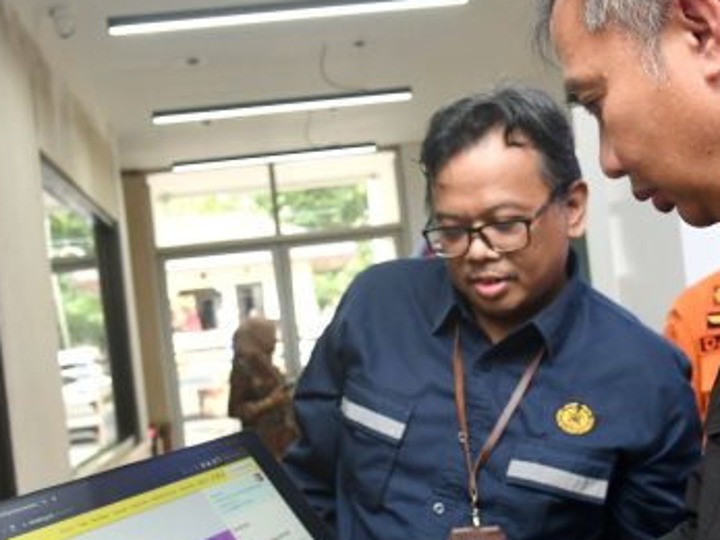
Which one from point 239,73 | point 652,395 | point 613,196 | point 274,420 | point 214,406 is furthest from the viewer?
point 214,406

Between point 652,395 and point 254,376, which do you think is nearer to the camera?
point 652,395

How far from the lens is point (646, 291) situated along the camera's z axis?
4004 mm

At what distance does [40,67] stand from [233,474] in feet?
15.7

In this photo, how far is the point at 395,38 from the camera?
23.6 feet

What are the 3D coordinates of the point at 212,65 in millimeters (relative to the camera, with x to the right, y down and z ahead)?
(-992, -1363, 7122)

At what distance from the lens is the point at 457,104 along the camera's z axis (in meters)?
1.51

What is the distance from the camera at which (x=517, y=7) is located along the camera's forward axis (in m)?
6.86

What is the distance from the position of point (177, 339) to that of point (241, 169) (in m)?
1.85

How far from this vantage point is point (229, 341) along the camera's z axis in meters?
10.7

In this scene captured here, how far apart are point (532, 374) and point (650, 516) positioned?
0.23 metres

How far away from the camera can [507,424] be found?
139 cm

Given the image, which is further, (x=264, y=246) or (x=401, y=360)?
(x=264, y=246)

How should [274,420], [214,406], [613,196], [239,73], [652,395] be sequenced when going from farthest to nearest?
1. [214,406]
2. [239,73]
3. [274,420]
4. [613,196]
5. [652,395]

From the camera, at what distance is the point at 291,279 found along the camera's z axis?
1078 cm

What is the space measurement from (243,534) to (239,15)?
3.96 meters

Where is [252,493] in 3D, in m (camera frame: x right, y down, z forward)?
(-0.12, 0.24, 1.14)

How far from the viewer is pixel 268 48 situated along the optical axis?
6984mm

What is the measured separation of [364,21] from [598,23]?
6042 millimetres

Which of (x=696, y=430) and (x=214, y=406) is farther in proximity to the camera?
(x=214, y=406)

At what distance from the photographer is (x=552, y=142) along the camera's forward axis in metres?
1.47

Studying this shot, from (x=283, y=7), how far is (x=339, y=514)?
12.0 ft

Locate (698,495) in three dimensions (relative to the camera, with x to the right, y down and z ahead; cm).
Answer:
(33, 22, 105)
